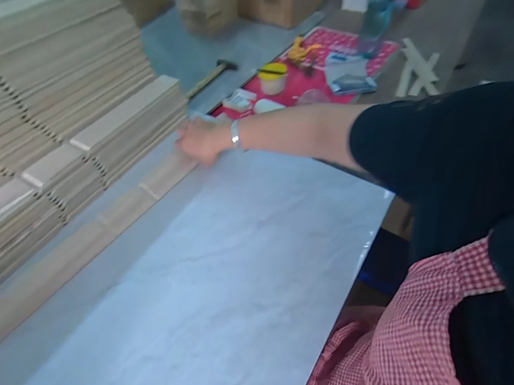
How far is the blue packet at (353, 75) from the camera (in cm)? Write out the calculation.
Edges: (327, 83), (376, 83)
True size ≈ 15.4 cm
Size in pixels = 376 - 327 = 49 px
Focal length ≈ 270 px
Depth = focal length × true size / size in pixels = 270 × 15.4 / 49 = 84.9 cm
